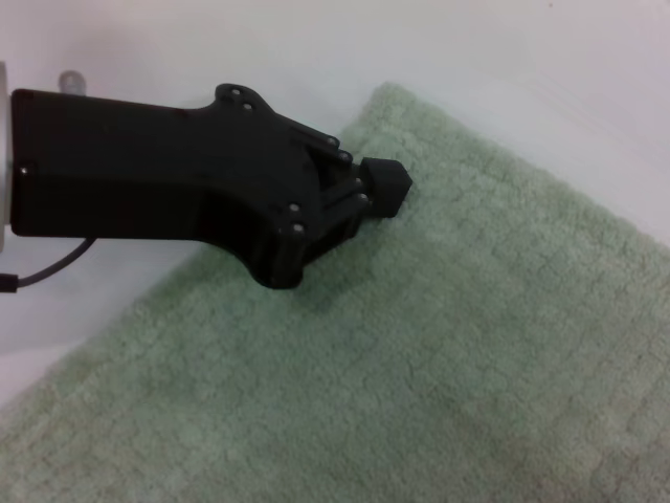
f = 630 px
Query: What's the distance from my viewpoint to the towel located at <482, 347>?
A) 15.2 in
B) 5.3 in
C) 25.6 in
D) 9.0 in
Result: D) 9.0 in
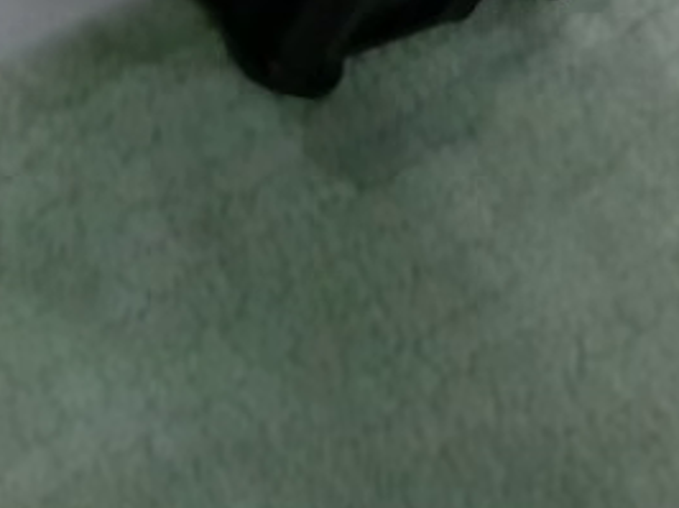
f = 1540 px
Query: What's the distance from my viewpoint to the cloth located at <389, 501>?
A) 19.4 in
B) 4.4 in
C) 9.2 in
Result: C) 9.2 in
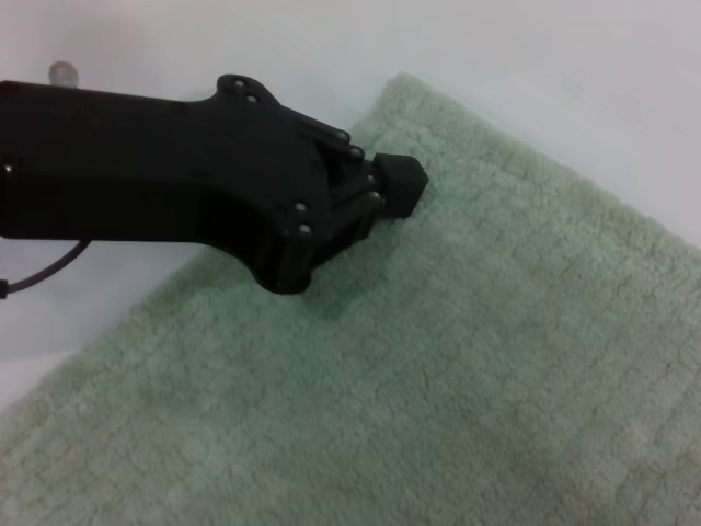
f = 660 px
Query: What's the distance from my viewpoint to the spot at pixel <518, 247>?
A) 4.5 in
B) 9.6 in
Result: B) 9.6 in
